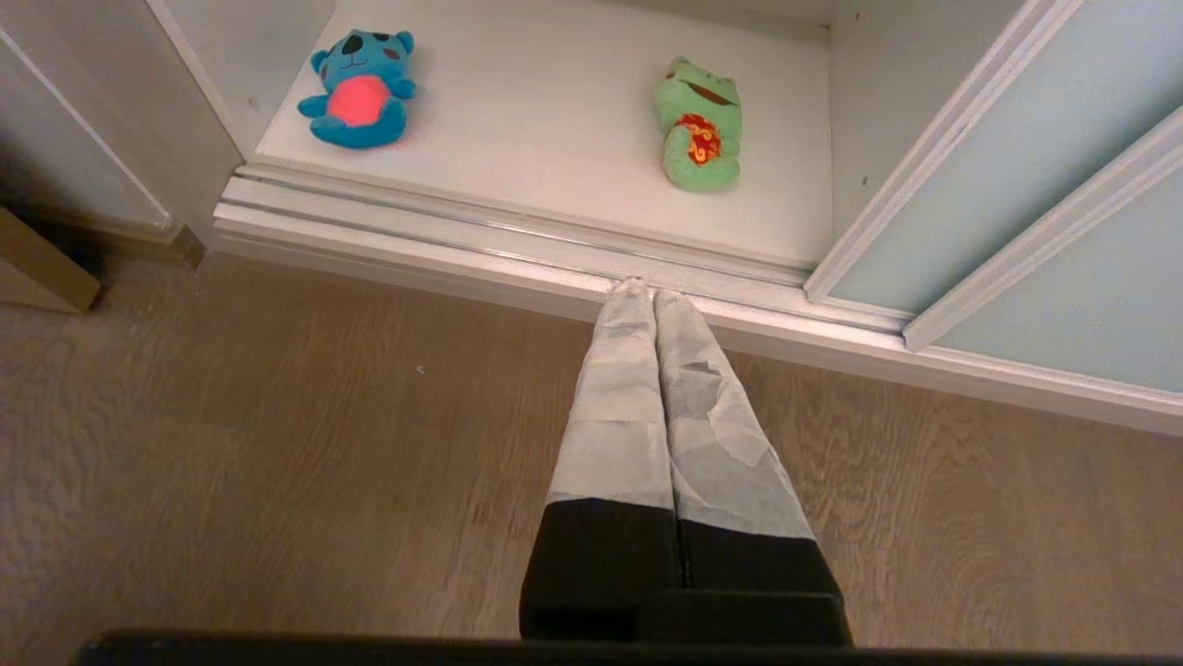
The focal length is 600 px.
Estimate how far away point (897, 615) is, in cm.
68.6
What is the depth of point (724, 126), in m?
0.78
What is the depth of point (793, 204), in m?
0.81
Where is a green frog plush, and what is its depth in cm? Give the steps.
Position in the image: (696, 95)
Edge pixels: (692, 64), (708, 190)
Apparent size = sqrt((708 - 692)**2 + (190 - 64)**2) = 127 px
Real size ~ 17.0 cm
Depth = focal length * real size / apparent size = 600 * 17.0 / 127 = 80.3 cm
